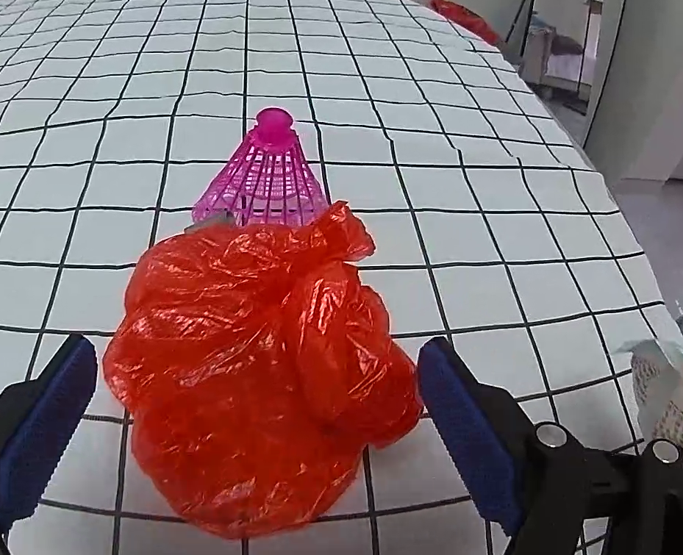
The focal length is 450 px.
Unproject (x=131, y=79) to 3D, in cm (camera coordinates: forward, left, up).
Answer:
(29.7, 16.0, 15.3)

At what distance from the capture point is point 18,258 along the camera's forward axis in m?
0.19

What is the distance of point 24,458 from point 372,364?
8.7cm

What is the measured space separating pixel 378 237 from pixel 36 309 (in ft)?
0.58

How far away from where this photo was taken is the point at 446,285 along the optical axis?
0.23 meters

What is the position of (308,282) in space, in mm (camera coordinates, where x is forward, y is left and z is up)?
(131, 10, -2)

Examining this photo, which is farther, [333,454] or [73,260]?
[73,260]

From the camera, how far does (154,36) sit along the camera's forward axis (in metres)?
0.34

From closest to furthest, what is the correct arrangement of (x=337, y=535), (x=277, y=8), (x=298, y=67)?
(x=337, y=535) < (x=298, y=67) < (x=277, y=8)

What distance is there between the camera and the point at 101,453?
0.486 feet

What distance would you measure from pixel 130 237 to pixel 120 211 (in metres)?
0.02

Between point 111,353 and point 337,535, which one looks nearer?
point 111,353

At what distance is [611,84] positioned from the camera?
1420 mm

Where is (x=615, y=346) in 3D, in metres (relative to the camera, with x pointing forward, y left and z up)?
(0.219, -0.156, -0.043)

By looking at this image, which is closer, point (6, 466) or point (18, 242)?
point (6, 466)

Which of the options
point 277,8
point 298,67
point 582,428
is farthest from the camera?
point 277,8

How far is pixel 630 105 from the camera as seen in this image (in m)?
1.37

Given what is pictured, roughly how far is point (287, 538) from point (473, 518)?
7.3cm

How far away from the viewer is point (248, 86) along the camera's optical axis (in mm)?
308

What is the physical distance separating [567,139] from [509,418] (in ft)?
1.08

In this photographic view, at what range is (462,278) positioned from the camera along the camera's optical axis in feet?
0.76

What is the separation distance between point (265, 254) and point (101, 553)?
0.13m

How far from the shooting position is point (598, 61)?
1.36 m
